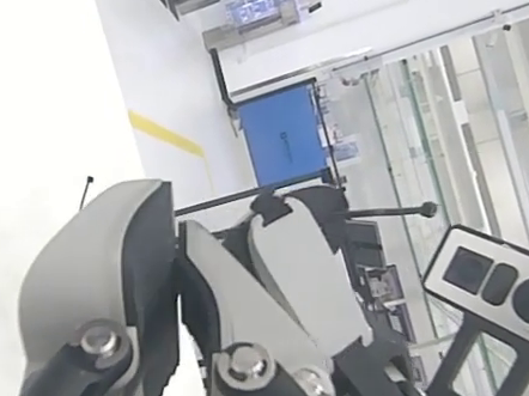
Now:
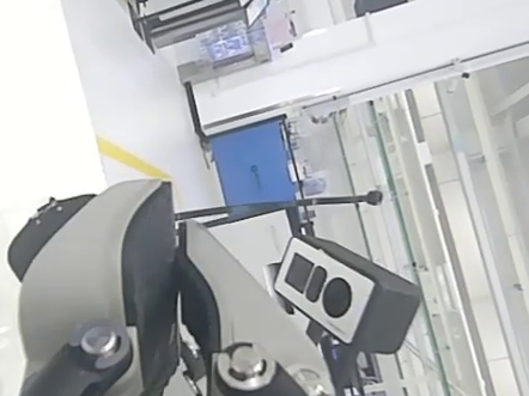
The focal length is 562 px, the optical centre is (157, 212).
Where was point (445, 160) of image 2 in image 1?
[484, 119]
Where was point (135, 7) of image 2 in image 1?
out of view
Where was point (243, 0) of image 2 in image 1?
out of view
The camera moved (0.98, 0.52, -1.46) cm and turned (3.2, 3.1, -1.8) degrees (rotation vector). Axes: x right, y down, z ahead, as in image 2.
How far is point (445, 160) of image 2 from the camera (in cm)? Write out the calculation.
Same point in image 1: (484, 119)
Lens distortion: small
Corrected for the turn = (484, 119) rotated by (-3.2, -3.1, 1.8) degrees = (445, 163)
Disparity in y = 163 - 160 = 3 px, too small to triangulate
Depth by eye ~ 459.1 cm
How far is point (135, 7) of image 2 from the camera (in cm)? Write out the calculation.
Same point in image 1: out of view, so can't triangulate
Depth by eye ~ 370.4 cm
